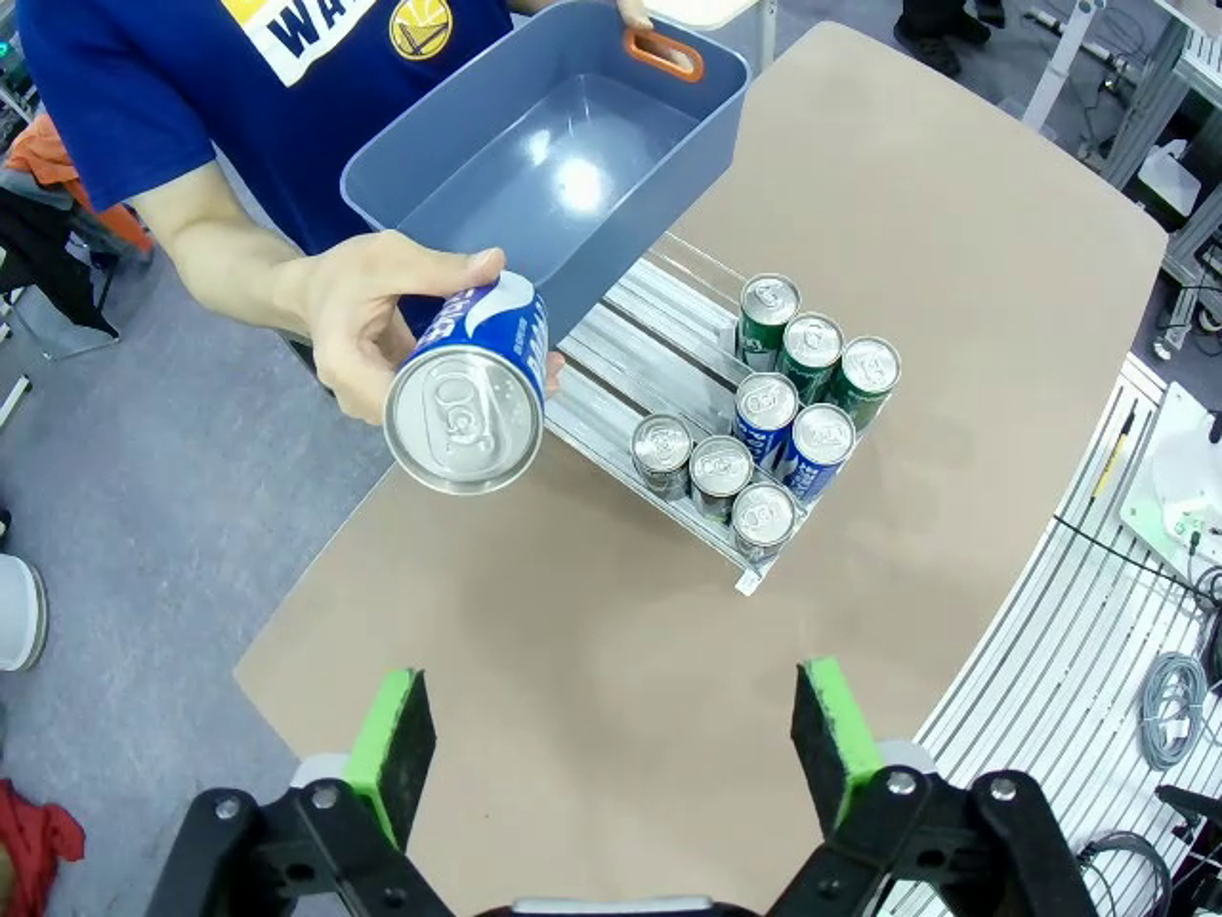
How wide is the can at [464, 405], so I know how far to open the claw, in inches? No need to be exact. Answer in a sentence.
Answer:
Side to side, the width of the can at [464, 405] is about 2 inches.
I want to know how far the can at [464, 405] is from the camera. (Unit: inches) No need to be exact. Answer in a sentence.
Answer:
Measured from the camera, the can at [464, 405] is 8 inches away.
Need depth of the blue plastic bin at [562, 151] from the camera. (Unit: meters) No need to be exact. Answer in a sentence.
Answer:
The range from the camera to the blue plastic bin at [562, 151] is 0.55 meters.
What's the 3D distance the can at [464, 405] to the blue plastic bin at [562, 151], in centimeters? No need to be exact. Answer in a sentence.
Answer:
The actual distance between the can at [464, 405] and the blue plastic bin at [562, 151] is close to 41 centimeters.
